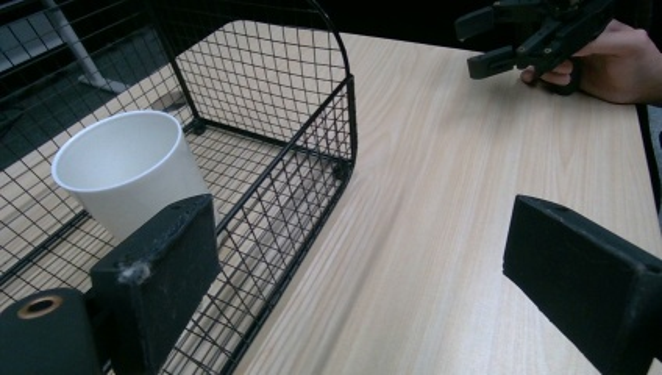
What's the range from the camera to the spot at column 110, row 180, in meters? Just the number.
0.231
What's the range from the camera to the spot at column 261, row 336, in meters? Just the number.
0.228
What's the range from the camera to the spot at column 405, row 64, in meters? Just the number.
0.459
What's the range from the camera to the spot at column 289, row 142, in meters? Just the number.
0.200
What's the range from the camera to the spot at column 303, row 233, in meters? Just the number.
0.269
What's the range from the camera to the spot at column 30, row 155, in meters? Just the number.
0.380
